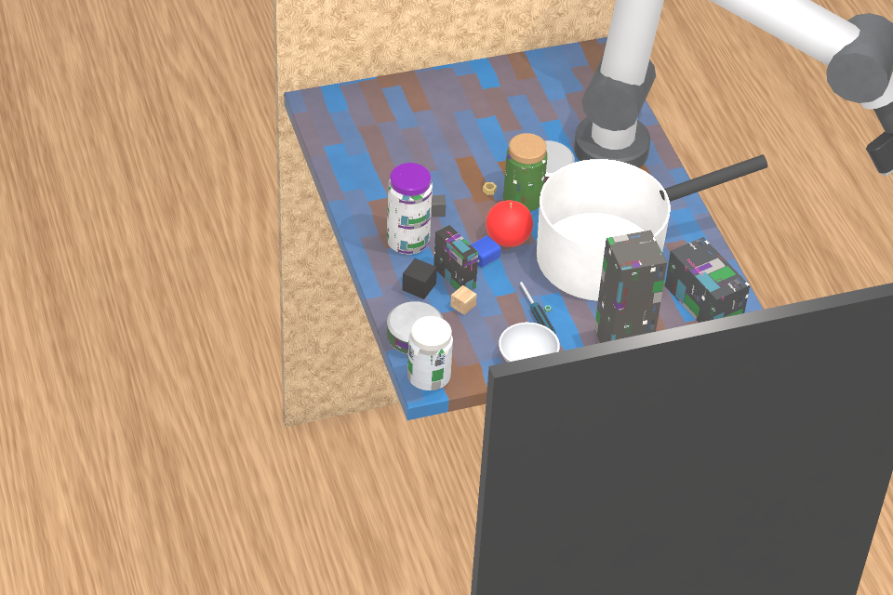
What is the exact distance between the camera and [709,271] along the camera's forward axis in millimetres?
3276

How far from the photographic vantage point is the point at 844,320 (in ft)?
8.978

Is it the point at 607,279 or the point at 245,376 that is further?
the point at 245,376

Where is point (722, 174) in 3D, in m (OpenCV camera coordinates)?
(0.426, -0.190, 3.350)

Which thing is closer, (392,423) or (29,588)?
(29,588)

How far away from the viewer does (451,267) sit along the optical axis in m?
3.317

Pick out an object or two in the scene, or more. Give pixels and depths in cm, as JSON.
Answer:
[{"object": "screwdriver", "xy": [538, 311], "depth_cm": 329.1}, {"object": "cube", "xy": [419, 278], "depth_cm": 329.8}]

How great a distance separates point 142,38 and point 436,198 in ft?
5.985

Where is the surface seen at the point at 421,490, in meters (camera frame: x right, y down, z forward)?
(-0.047, 0.370, 4.164)

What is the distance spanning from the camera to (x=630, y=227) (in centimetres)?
344.3

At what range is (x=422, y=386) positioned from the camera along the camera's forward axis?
125.21 inches

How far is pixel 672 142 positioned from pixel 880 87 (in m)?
1.637

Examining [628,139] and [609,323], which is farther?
[628,139]

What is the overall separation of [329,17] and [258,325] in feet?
3.439

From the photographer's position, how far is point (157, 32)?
5.081m

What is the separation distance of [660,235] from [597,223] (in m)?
0.178

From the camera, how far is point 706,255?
330.0cm

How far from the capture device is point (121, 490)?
4.136 meters
